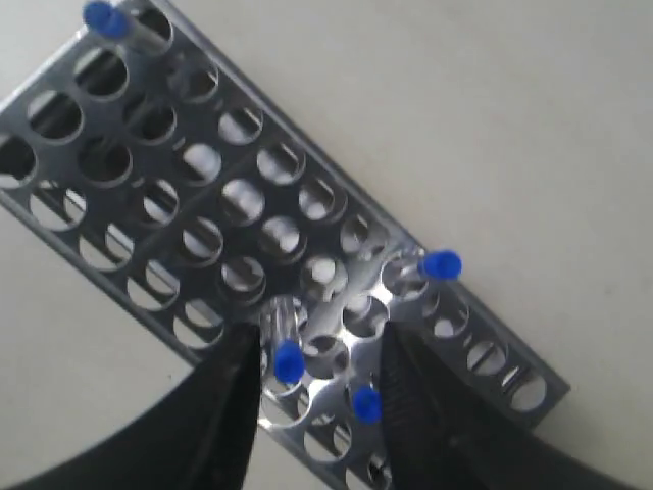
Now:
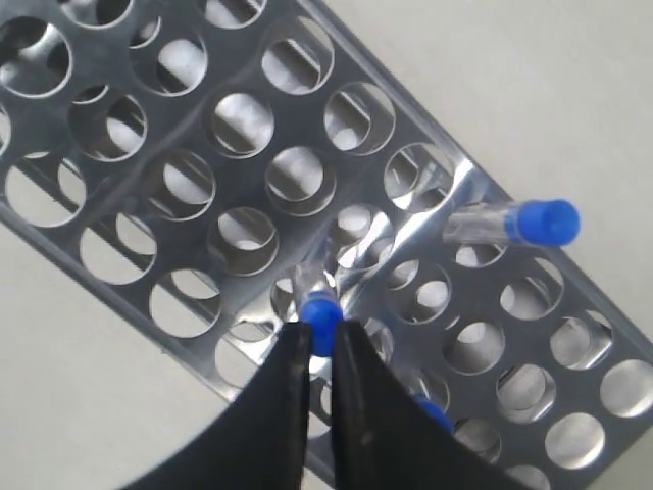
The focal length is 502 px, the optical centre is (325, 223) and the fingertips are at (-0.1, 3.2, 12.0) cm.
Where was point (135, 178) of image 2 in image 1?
[168, 238]
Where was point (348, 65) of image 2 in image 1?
[315, 166]
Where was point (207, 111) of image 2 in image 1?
[216, 193]
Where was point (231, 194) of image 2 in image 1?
[233, 248]
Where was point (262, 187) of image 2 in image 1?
[255, 244]
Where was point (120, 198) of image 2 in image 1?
[157, 251]
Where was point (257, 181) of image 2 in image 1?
[252, 240]
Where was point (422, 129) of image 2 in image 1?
[366, 206]
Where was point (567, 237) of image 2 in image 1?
[453, 274]
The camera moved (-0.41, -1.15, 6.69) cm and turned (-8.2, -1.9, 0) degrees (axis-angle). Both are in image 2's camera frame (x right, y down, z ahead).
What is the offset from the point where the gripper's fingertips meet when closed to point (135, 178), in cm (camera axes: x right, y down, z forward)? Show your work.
In image 1: (168, 238)
Lens distortion: small
Corrected for the turn = (168, 238) rotated by (8.2, 1.9, 0) degrees = (185, 166)
Disparity in x = 185 − 135 = 50 px
Pixels from centre = 185 − 325 = -140 px
Depth = (focal length × move right − pixels from centre × move ahead) ÷ disparity = (502 × (-0.41) − (-140) × 6.69) ÷ 50 = (-205.82 − (-936.6)) ÷ 50 = 730.78 ÷ 50 = 14.6 cm
Right of the camera = (x − centre x) × depth ÷ focal length = (135 − 325) × 14.6 ÷ 502 = -5.5 cm
Down from the camera = (y − centre y) × depth ÷ focal length = (178 − 223) × 14.6 ÷ 502 = -1.3 cm
From the fingertips = (right, down, depth) − fingertips = (-5.5, -1.3, 14.6) − (-0.1, 3.2, 12.0) = (-5.4, -4.5, 2.6) cm
Between the fingers? no
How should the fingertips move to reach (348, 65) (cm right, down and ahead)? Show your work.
In image 1: (315, 166)
Lens distortion: small, but there's too little parallax to triangulate reliably
Depth ≈ 14.5 cm
Right of the camera = (x − centre x) × depth ÷ focal length = (348 − 325) × 14.5 ÷ 502 = 0.7 cm
Down from the camera = (y − centre y) × depth ÷ focal length = (65 − 223) × 14.5 ÷ 502 = -4.6 cm
From the fingertips = (right, down, depth) − fingertips = (0.7, -4.6, 14.5) − (-0.1, 3.2, 12.0) = (0.8, -7.8, 2.5) cm
Between the fingers? no
